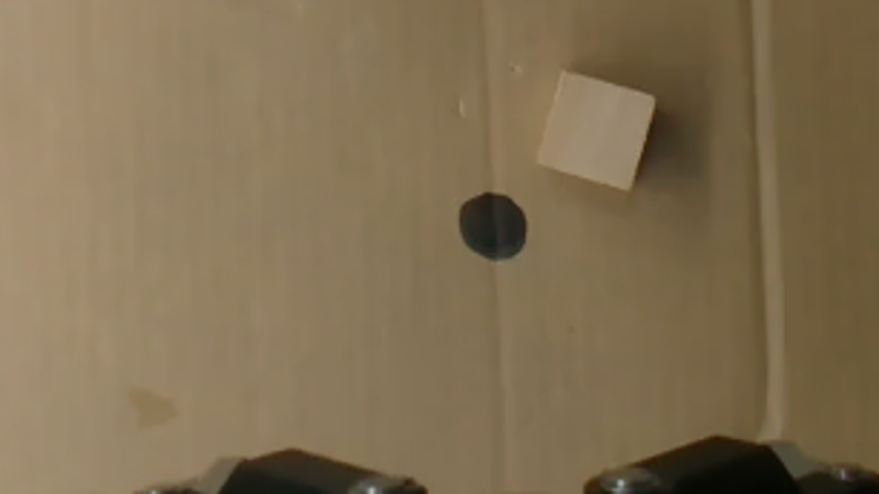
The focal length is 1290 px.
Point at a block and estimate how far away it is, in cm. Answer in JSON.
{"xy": [593, 145], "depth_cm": 39.1}
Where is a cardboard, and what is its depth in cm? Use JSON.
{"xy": [101, 96], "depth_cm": 41.4}
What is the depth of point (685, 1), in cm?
41.8
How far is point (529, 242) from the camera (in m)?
0.42
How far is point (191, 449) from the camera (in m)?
0.41
